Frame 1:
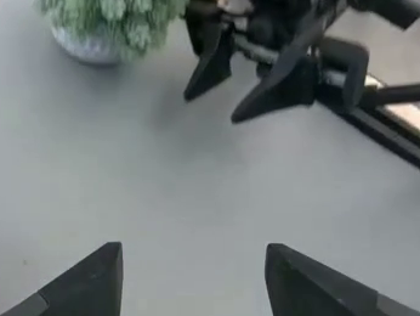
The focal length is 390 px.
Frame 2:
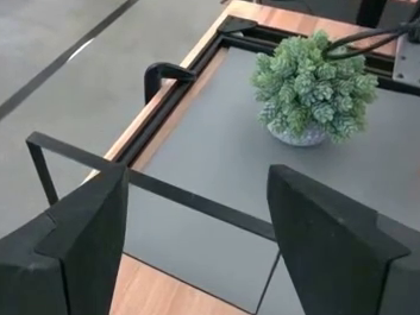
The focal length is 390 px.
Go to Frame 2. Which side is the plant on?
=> right
